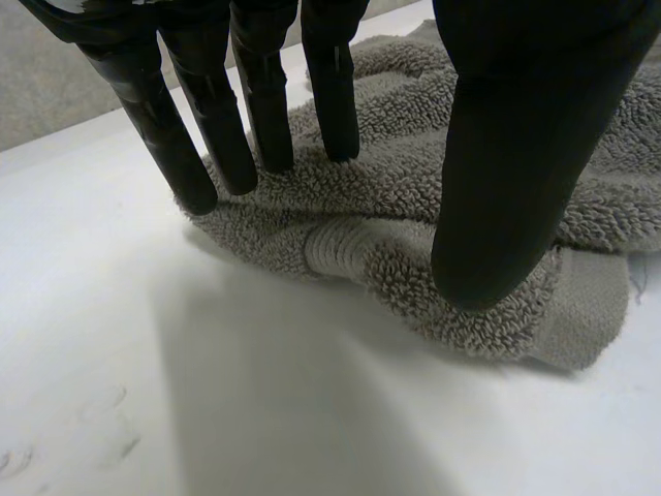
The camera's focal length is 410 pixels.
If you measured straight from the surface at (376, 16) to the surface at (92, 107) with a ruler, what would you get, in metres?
The distance separating the surface at (376, 16) and the surface at (92, 107) is roughly 0.493 metres.
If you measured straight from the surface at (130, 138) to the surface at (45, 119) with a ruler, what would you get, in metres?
The distance separating the surface at (130, 138) and the surface at (45, 119) is roughly 0.177 metres.
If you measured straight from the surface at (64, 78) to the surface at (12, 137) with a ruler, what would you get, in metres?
The distance separating the surface at (64, 78) and the surface at (12, 137) is roughly 0.110 metres.
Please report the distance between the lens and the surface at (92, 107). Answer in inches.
Relative to the camera, the surface at (92, 107) sits at a depth of 22.9 inches.
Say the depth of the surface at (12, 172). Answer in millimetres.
From the lens, the surface at (12, 172) is about 479 millimetres away.
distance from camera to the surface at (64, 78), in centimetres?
The surface at (64, 78) sits 55.3 centimetres from the camera.
